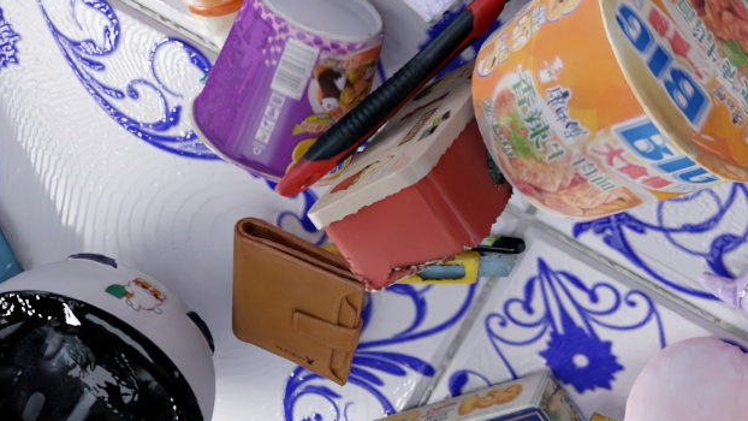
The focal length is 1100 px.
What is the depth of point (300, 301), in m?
0.811
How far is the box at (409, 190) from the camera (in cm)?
63.8
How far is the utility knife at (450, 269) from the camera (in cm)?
79.2
